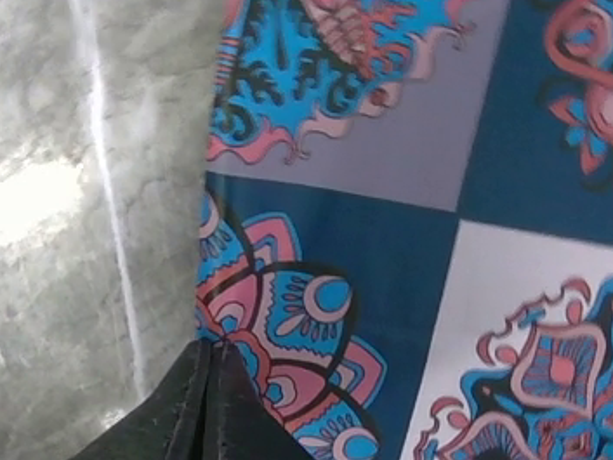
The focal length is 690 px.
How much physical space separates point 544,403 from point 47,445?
11.8 centimetres

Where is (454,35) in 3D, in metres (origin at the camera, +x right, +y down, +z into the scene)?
(0.030, -0.040, 0.147)

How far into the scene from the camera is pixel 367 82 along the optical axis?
14.5 centimetres

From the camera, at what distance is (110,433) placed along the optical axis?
0.09m

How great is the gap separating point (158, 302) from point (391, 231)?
0.175ft

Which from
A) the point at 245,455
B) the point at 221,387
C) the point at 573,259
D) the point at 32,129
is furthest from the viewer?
the point at 573,259

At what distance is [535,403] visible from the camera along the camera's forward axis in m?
0.17

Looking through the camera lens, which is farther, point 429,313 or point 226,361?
point 429,313

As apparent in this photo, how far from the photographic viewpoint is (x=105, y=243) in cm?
14.4

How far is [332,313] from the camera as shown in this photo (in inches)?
6.04

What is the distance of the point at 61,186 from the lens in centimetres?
14.1

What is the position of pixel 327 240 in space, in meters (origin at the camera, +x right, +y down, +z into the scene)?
(0.004, 0.002, 0.150)

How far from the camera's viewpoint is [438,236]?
155 millimetres

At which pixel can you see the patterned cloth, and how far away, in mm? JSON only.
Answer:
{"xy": [483, 176], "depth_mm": 154}

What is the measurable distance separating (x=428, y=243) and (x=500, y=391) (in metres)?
0.04

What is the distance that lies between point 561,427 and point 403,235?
0.06 meters

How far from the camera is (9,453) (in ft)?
0.49
